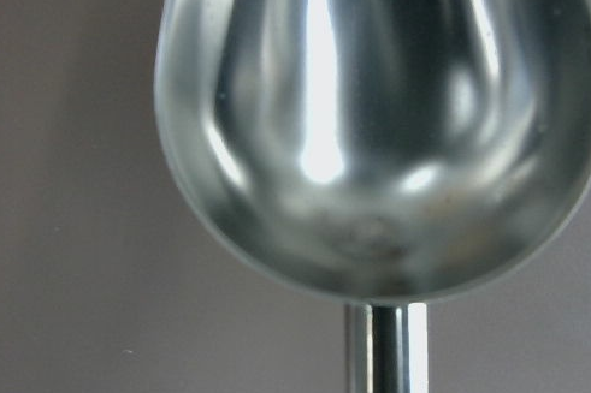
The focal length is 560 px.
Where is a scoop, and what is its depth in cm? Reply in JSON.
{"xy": [382, 70], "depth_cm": 14.9}
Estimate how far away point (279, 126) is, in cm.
14.8
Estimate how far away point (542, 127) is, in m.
0.16
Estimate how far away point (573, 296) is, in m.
0.42
